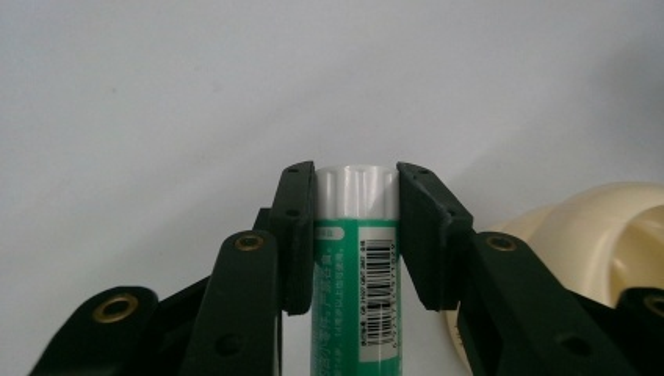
Along the image's vertical axis, the white cap @ 357,188 is displaced from the green glue stick @ 356,307 in this direction: up.
The way the barcode @ 379,326 must go, vertically in the frame, to land at the white cap @ 357,188 is up.
